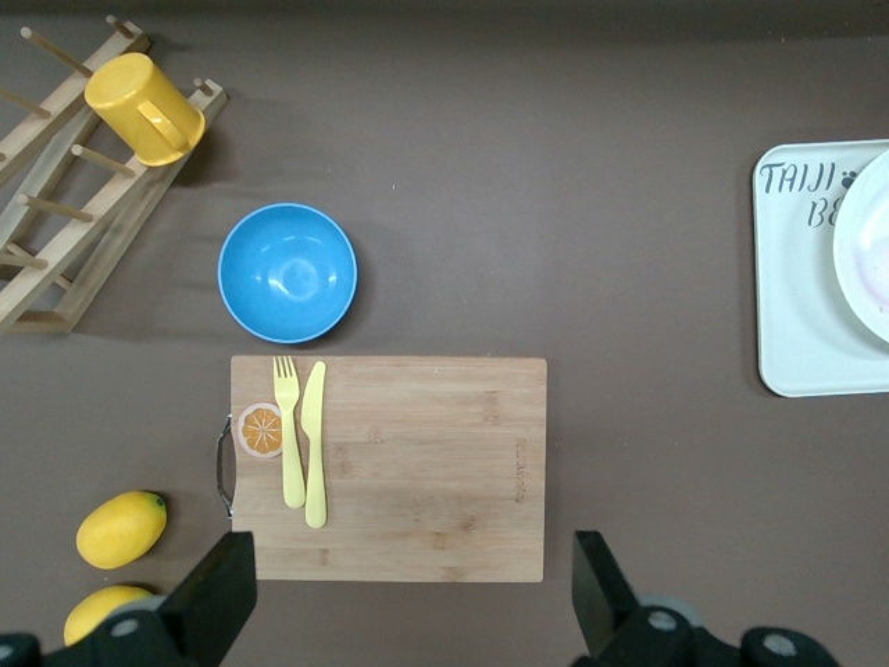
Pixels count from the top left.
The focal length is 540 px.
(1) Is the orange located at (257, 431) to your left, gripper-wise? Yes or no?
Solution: yes
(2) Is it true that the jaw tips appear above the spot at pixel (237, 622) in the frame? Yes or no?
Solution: yes
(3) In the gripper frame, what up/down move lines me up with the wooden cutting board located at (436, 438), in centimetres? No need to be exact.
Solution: 8 cm down
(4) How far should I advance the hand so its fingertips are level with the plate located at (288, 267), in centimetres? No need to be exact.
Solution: 40 cm
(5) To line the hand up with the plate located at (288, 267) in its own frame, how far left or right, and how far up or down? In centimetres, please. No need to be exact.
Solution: 16 cm left; 10 cm up
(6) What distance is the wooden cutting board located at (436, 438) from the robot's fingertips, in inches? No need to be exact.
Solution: 16 in
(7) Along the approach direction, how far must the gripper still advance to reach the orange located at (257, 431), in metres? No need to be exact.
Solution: 0.39 m
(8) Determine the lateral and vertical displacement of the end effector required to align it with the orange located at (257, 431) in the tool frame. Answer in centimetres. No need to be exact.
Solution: 19 cm left; 7 cm down
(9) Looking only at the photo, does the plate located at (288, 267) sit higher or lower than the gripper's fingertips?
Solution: higher
